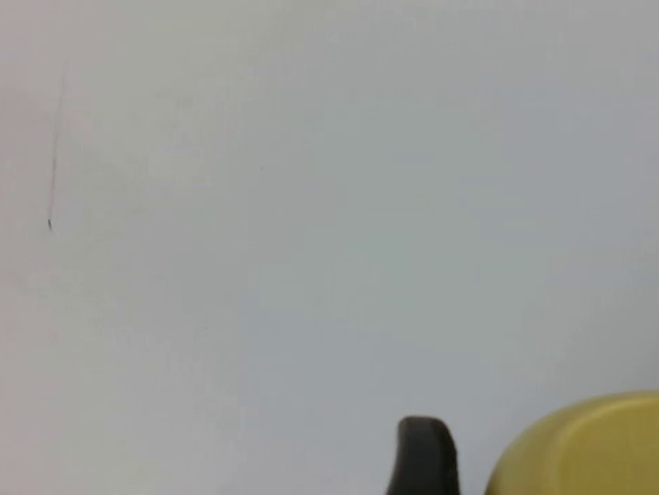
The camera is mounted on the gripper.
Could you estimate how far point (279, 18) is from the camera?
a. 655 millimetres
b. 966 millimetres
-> a. 655 millimetres
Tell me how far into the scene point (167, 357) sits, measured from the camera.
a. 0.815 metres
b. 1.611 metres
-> a. 0.815 metres
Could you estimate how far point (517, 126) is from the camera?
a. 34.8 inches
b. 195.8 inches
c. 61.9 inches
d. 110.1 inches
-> a. 34.8 inches
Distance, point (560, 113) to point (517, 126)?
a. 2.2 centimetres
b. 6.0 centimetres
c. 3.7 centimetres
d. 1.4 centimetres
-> b. 6.0 centimetres
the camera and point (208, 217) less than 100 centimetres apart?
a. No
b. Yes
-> b. Yes
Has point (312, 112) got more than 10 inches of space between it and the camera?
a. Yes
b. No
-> a. Yes
